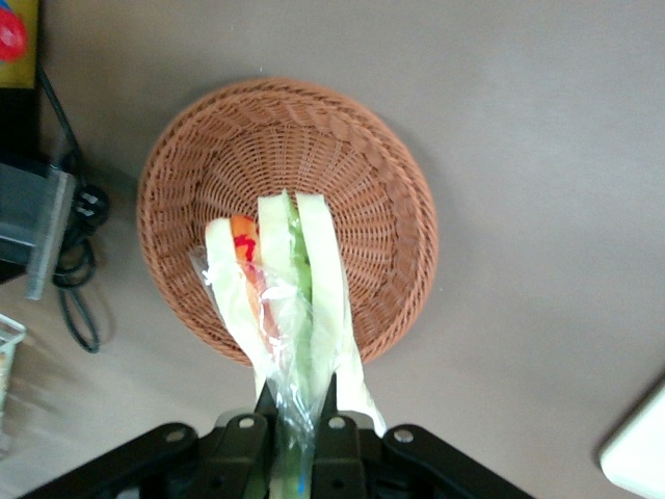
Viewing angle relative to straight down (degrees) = 23
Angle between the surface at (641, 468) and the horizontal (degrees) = 3
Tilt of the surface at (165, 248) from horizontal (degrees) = 62
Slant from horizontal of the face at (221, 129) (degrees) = 63
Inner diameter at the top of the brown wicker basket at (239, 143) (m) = 0.267
